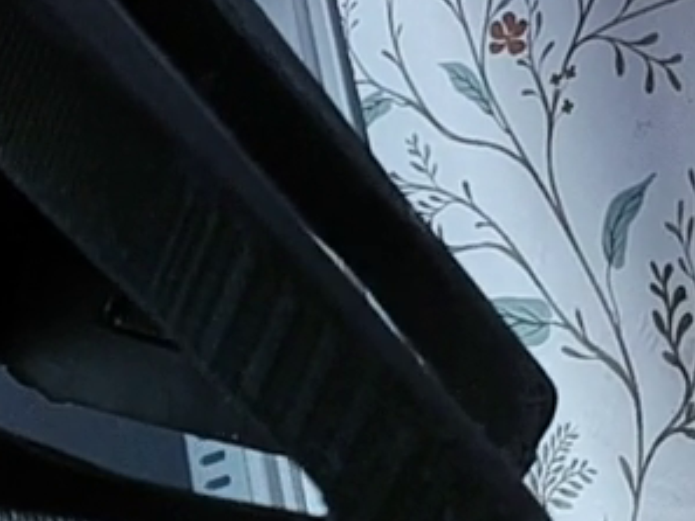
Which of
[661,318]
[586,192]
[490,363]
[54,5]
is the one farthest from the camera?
[586,192]

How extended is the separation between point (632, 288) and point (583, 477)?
5.6cm

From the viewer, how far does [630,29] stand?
0.223m

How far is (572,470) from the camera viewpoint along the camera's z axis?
22.0cm

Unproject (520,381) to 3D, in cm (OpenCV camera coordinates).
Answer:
(2.0, 1.4, 8.9)

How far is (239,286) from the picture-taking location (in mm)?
50

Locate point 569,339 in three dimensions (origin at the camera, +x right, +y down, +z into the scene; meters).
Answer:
(0.065, 0.023, 0.226)

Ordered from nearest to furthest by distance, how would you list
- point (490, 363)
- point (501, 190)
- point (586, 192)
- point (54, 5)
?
point (54, 5) → point (490, 363) → point (586, 192) → point (501, 190)

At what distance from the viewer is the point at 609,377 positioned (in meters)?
0.216

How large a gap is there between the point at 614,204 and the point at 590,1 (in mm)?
66

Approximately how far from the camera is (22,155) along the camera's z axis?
4.8cm

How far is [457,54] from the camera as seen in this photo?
0.267 metres

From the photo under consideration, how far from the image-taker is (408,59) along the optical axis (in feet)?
0.925

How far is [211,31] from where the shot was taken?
9.9 centimetres

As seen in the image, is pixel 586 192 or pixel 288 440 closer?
pixel 288 440

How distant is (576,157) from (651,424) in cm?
8.2

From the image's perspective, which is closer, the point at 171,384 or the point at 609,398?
the point at 171,384

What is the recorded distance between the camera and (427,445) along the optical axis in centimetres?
5.1

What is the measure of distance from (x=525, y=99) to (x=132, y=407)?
0.586ft

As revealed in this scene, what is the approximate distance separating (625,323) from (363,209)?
0.145 meters

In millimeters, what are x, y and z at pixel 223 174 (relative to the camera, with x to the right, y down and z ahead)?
(-8, -5, 49)

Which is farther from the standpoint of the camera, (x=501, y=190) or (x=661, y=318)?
(x=501, y=190)

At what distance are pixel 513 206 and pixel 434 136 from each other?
4.2 cm
